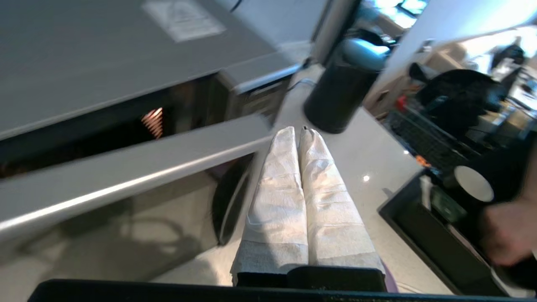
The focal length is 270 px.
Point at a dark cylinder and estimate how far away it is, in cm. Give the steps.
Pixel: (355, 67)
Opposite edges: (324, 71), (365, 95)
Span in the image = sqrt((365 - 324)**2 + (95 - 71)**2) = 48 px
Real span ~ 11.0 cm
Depth = focal length * real span / span in the image = 270 * 11.0 / 48 = 61.9 cm
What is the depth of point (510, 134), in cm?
104.0
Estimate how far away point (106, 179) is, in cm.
17.8
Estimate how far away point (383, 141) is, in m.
0.765
